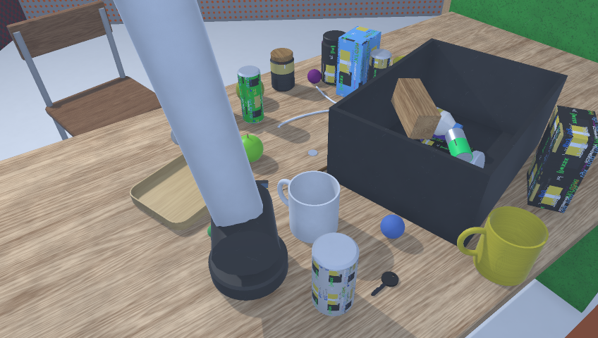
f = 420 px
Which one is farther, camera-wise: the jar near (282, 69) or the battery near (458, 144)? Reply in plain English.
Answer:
Of the jar near (282, 69) and the battery near (458, 144), the more distant from the viewpoint is the jar.
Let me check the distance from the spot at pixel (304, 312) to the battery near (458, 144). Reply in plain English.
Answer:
The spot at pixel (304, 312) and the battery near (458, 144) are 0.381 m apart.
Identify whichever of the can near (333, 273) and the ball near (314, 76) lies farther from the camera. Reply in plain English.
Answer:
Of the can near (333, 273) and the ball near (314, 76), the one farther from the camera is the ball.
